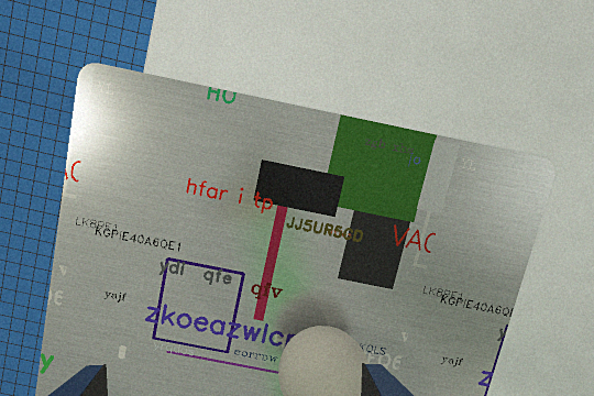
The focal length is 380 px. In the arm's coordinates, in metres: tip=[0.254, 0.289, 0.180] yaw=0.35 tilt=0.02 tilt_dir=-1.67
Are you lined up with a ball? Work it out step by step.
Ball: at (321, 363)
Spot straight below the gripper: (249, 249)
Offset right in the image ≈ 0.049 m
Offset up in the image ≈ -0.063 m
Image right, in the arm's axes = (cos(yaw), sin(yaw)) = (cos(0.35), sin(0.35)) = (0.939, 0.343)
Image up, in the arm's axes = (-sin(yaw), cos(yaw)) = (-0.343, 0.939)
Move = offset right × image right + offset up × image up = 0.049 × (0.939, 0.343) + (-0.063) × (-0.343, 0.939) = (0.068, -0.042) m
Target = tip + move = (0.254, 0.289) + (0.068, -0.042) = (0.322, 0.247) m
Distance to move = √(0.068² + (-0.042)²) = 0.080 m
Lined up (within 0.02 m)? 0.080 ≥ 0.02, so no
